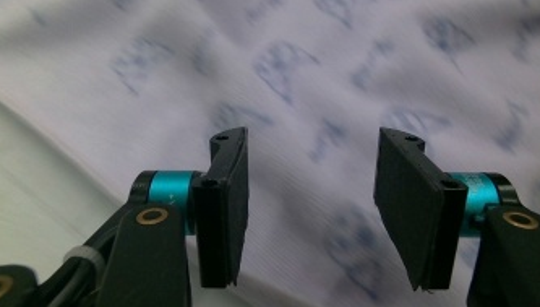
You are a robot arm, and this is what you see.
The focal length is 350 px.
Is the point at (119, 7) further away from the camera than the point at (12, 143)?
yes
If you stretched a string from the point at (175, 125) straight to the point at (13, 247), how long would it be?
0.068 m
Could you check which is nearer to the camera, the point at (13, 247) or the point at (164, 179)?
the point at (164, 179)
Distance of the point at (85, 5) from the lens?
0.175 m
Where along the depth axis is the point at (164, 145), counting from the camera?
0.134 m
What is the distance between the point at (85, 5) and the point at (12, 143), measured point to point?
0.079 m
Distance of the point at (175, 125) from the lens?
0.144 m
